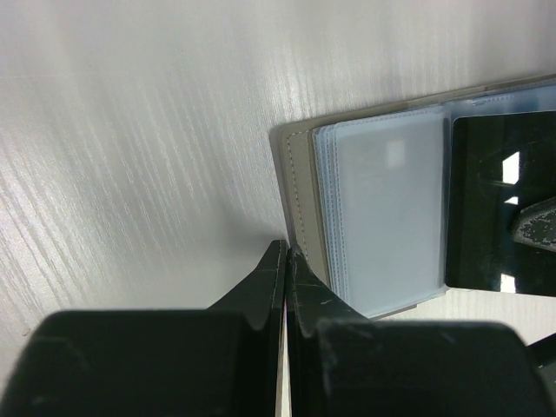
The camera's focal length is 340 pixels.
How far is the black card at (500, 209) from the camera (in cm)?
15.5
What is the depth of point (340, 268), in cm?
15.7
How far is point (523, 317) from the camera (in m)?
0.217
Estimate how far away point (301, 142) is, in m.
0.140
